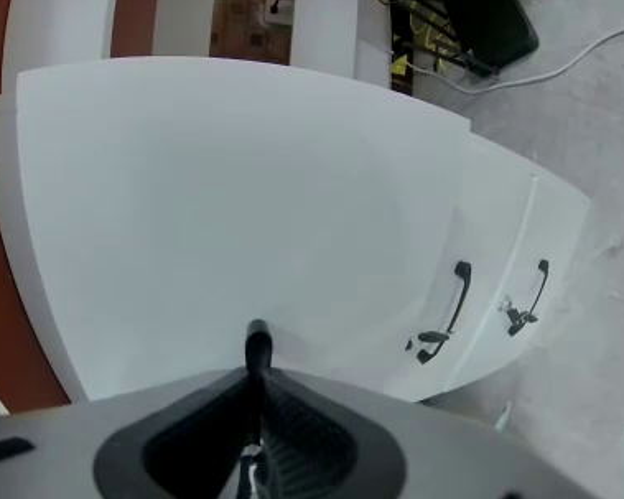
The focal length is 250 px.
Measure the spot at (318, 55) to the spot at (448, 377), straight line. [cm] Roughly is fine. ~65 cm
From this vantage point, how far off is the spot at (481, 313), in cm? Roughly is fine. ~27 cm
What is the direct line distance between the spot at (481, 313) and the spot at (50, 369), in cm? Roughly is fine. ~44 cm
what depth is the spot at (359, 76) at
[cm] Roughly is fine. ~65 cm
